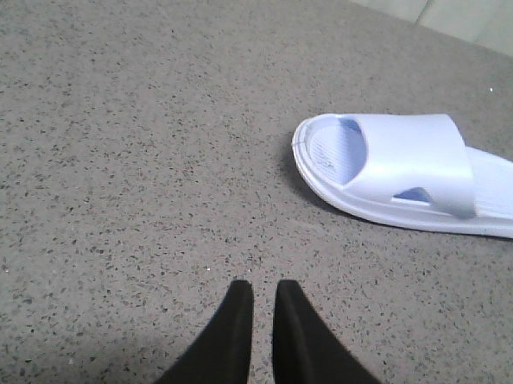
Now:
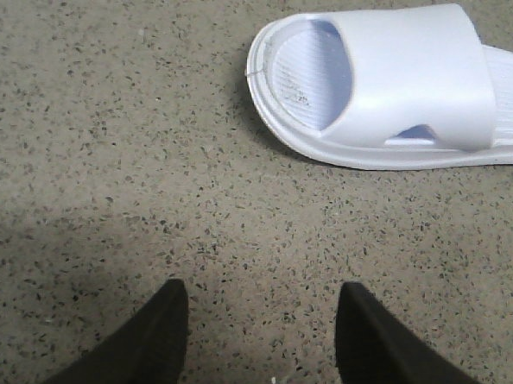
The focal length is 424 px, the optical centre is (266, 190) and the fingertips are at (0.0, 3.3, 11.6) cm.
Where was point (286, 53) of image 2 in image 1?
[320, 137]
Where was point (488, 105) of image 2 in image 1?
[468, 180]
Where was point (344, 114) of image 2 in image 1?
[360, 173]
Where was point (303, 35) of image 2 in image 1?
[333, 128]
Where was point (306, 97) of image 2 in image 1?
[333, 165]
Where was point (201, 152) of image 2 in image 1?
[255, 194]
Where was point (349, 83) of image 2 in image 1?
[364, 156]
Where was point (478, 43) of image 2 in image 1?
[461, 140]
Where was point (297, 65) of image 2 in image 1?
[328, 145]
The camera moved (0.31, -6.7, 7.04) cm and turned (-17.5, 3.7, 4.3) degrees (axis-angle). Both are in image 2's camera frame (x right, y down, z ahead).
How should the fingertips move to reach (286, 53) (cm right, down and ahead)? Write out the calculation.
In image 1: (320, 137)
Lens distortion: small
Without the rotation = (320, 137) rotated by (17.5, -3.7, -4.3) degrees = (286, -7)
Shift in y = -7 - 53 = -60 px
Pixels from centre = -7 - 190 = -197 px
Depth = (focal length × move down - pixels from centre × move ahead) / shift = (424 × (-6.7) - (-197) × 7.04) / (-60) = (-2840.8 - (-1386.88)) / (-60) = -1453.92 / (-60) = 24.2 cm
Right of the camera = (x - centre x) × depth / focal length = (286 - 266) × 24.2 / 424 = 1.1 cm
Down from the camera = (y - centre y) × depth / focal length = (53 - 190) × 24.2 / 424 = -7.8 cm
Offset = (right, down, depth) - fingertips = (1.1, -7.8, 24.2) - (0.0, 3.3, 11.6) = (1.1, -11.1, 12.6) cm
Between the fingers? no
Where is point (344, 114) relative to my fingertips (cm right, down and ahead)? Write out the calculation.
In image 1: (360, 173)
Lens distortion: small
Without the rotation = (360, 173) rotated by (17.5, -3.7, -4.3) degrees = (330, 32)
Shift in y = 32 - 114 = -82 px
Pixels from centre = 32 - 190 = -158 px
Depth = (focal length × move down - pixels from centre × move ahead) / shift = (424 × (-6.7) - (-158) × 7.04) / (-82) = (-2840.8 - (-1112.32)) / (-82) = -1728.48 / (-82) = 21.1 cm
Right of the camera = (x - centre x) × depth / focal length = (344 - 266) × 21.1 / 424 = 3.9 cm
Down from the camera = (y - centre y) × depth / focal length = (114 - 190) × 21.1 / 424 = -3.8 cm
Offset = (right, down, depth) - fingertips = (3.9, -3.8, 21.1) - (0.0, 3.3, 11.6) = (3.9, -7.1, 9.5) cm
Between the fingers? no
